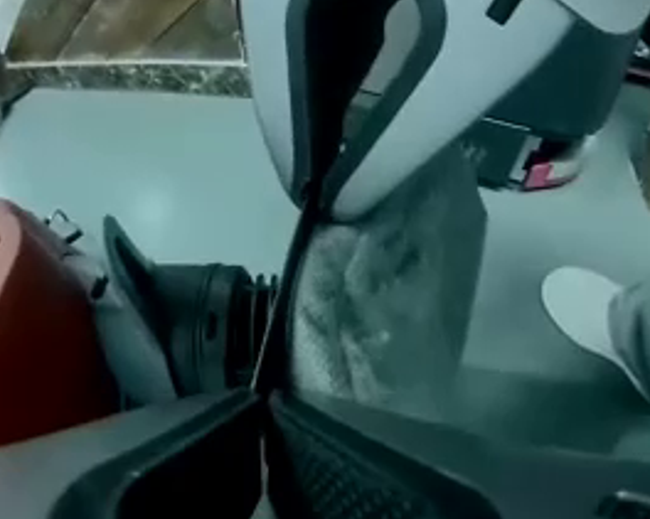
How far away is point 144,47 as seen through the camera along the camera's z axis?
833 mm

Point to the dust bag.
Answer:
(400,289)

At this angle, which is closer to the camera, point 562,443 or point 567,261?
point 562,443

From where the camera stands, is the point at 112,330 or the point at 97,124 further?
the point at 97,124

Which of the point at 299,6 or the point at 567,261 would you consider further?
the point at 567,261

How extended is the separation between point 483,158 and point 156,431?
693 millimetres

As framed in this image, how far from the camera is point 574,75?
0.48 m

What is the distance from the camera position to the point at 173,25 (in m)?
0.77

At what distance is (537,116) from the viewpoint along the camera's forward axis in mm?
551

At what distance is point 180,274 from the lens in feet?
0.52

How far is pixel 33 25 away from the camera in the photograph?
80.9cm

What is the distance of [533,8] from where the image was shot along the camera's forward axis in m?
0.08

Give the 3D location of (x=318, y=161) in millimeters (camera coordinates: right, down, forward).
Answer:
(-2, -38, 141)

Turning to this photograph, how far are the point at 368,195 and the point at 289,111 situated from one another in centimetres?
4.3

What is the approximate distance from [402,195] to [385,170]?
39 millimetres

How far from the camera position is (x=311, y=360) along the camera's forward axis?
0.13m

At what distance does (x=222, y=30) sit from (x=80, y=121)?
0.51 meters

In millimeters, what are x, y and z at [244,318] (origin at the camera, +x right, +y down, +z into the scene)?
(-32, 25, 150)
